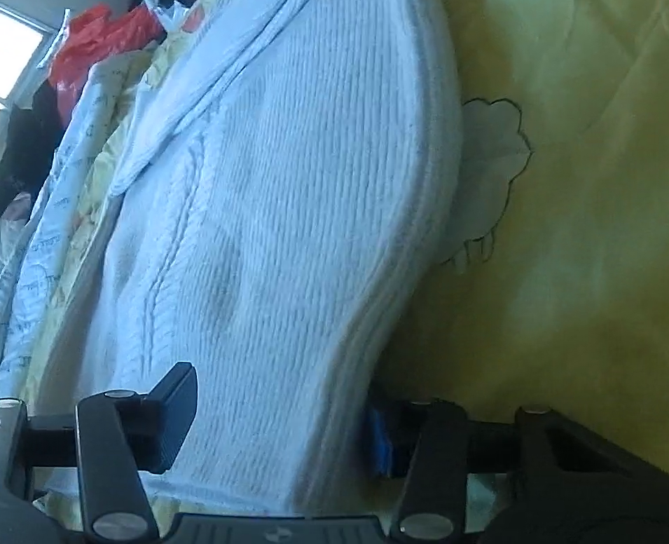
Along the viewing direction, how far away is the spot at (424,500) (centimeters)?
6.6 cm

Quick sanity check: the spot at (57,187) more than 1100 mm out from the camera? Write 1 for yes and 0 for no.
0

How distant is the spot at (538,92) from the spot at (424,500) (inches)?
5.1 in

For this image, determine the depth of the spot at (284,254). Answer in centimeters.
22.8 cm

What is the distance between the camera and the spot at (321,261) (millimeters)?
203 mm

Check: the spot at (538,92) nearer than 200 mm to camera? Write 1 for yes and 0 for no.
1

